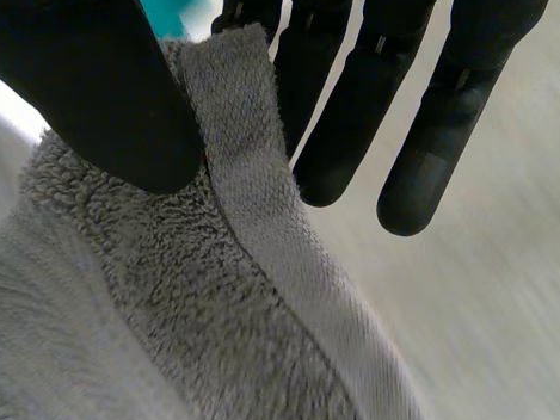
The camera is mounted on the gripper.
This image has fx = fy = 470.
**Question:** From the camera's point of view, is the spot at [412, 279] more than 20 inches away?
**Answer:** Yes

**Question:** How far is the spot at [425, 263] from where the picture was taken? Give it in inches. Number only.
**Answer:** 25.7

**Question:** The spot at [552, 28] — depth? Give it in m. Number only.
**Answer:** 0.712

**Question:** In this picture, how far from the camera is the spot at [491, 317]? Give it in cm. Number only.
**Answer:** 59.1

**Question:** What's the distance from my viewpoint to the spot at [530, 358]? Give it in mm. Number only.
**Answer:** 556

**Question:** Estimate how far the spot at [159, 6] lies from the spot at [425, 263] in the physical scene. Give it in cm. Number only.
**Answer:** 47.5

